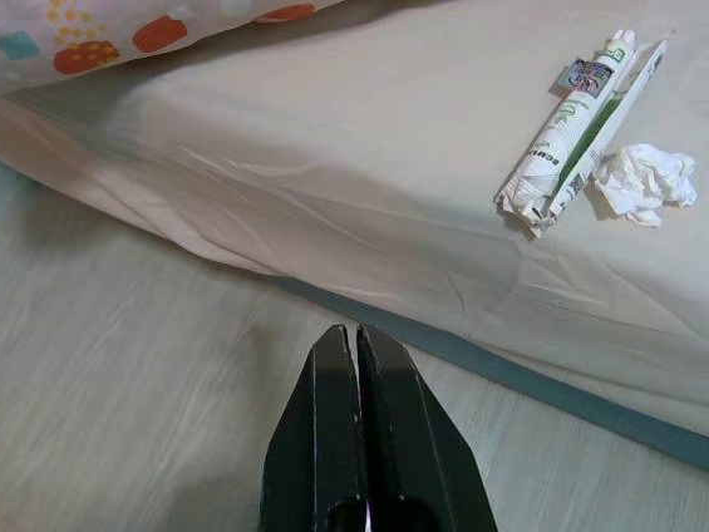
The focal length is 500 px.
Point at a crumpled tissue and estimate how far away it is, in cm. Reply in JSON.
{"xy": [648, 181], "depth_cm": 26.3}
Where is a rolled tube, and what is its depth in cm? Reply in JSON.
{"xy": [571, 138], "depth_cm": 27.7}
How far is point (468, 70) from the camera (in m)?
0.30
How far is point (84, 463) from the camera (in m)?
0.67
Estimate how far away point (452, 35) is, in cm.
31.5
